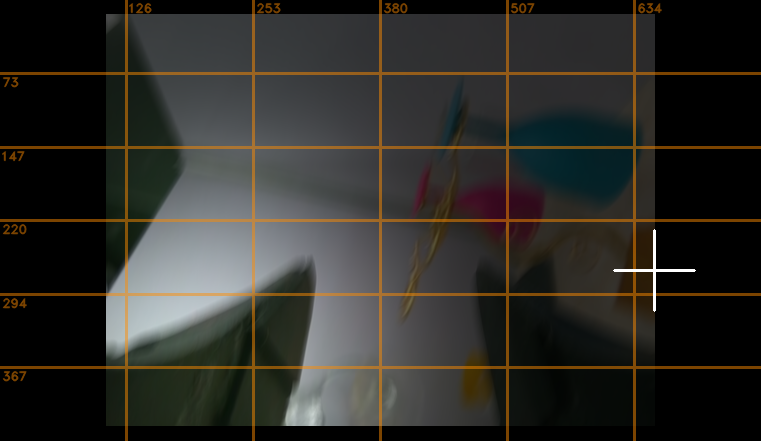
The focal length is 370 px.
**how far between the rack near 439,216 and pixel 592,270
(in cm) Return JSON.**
{"value_cm": 39.6}

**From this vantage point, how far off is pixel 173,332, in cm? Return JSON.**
{"value_cm": 8.4}

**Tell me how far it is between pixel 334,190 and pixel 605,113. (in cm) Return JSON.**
{"value_cm": 66.7}

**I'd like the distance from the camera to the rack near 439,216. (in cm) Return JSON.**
{"value_cm": 39.9}

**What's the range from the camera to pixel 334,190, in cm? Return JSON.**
{"value_cm": 103.1}

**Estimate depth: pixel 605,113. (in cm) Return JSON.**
{"value_cm": 67.4}

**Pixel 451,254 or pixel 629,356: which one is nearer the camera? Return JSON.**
{"value": "pixel 629,356"}

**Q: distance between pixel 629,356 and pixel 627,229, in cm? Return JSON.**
{"value_cm": 61.0}

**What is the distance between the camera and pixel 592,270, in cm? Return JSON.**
{"value_cm": 62.8}

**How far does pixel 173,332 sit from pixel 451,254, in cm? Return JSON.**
{"value_cm": 95.1}

